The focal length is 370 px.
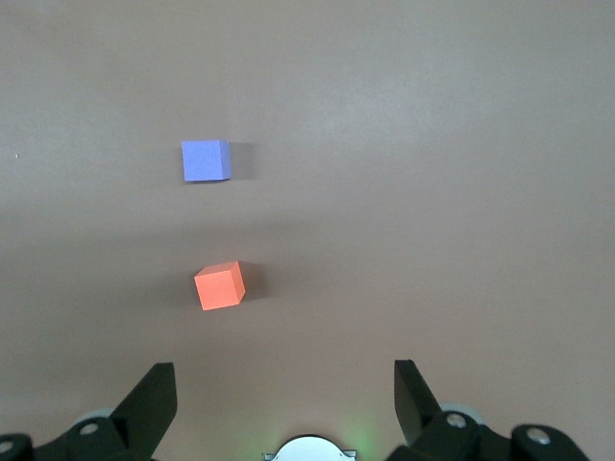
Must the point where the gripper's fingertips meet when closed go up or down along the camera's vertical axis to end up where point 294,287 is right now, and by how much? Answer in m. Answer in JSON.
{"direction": "down", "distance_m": 0.041}

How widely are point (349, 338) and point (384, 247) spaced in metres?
0.19

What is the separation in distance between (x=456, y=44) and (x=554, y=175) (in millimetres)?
275

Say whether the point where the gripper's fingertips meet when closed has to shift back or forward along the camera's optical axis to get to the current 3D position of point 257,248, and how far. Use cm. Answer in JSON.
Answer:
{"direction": "forward", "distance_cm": 49.8}

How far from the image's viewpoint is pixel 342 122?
61.5 centimetres

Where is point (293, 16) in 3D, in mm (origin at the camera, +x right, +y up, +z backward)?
(-26, 340, -582)

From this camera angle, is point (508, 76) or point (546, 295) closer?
point (508, 76)

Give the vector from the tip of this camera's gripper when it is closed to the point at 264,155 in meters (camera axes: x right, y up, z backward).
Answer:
(-0.065, 0.190, -0.464)

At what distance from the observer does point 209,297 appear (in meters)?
0.61

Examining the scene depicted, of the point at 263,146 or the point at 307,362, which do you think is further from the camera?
the point at 307,362

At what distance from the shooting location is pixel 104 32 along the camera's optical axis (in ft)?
1.94

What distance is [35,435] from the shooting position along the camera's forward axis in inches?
29.48

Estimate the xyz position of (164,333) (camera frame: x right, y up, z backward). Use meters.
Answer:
(-0.274, -0.192, -0.699)

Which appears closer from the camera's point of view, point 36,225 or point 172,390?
point 172,390

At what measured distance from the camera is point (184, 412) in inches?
28.87

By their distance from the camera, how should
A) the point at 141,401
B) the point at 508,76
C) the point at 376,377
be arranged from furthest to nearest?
the point at 376,377
the point at 508,76
the point at 141,401

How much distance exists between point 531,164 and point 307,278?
0.43 metres

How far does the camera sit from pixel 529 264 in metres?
0.66

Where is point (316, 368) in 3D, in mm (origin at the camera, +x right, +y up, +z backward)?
(13, -260, -708)

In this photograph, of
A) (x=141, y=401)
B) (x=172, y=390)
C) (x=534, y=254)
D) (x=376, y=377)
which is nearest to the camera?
(x=141, y=401)

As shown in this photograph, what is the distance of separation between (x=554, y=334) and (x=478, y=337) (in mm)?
143

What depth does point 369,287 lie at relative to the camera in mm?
673

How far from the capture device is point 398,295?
67.5cm

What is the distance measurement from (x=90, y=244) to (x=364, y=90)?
0.55m

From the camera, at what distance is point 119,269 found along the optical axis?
67.4 cm

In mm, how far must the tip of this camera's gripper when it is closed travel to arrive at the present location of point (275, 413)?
643

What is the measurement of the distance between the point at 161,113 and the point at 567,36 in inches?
26.10
